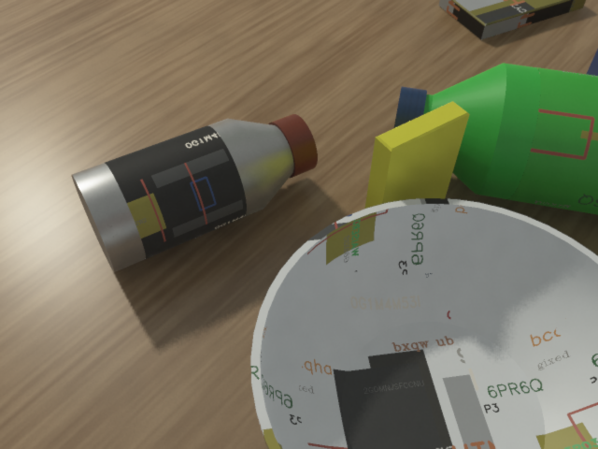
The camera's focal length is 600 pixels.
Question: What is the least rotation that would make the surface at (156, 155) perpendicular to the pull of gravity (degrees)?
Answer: 6

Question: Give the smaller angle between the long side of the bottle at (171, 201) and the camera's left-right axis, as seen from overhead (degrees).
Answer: 31

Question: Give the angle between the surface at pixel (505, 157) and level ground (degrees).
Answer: 71

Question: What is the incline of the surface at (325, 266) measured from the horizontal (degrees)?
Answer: 68

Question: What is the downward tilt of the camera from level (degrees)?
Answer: 50

